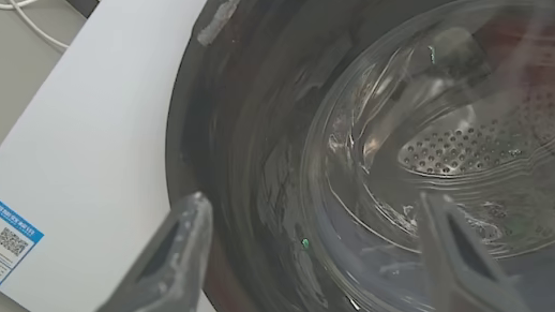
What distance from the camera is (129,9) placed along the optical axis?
1.258ft

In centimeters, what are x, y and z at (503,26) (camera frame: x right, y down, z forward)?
(15.3, -8.9, 34.9)

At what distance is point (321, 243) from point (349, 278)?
4.4 cm

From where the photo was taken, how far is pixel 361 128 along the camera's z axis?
16.44 inches

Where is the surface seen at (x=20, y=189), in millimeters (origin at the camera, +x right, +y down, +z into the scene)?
(-234, 31, 501)

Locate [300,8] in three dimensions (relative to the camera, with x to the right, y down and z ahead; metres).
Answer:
(0.015, -0.092, 0.330)

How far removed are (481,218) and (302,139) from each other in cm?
18.3

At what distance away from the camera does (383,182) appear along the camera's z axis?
45.3 centimetres

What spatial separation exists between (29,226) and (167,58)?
0.25 m

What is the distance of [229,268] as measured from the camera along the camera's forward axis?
43.8cm

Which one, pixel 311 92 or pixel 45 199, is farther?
pixel 45 199

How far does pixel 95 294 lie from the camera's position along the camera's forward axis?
0.55 m

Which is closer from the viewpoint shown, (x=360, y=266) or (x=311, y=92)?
(x=311, y=92)

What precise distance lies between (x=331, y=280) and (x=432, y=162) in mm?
136

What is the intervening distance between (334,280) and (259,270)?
0.229 feet

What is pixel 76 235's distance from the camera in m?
0.52

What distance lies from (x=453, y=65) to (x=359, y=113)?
78mm

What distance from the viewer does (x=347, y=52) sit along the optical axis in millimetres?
356

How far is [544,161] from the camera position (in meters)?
0.41

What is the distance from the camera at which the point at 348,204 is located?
45.8cm
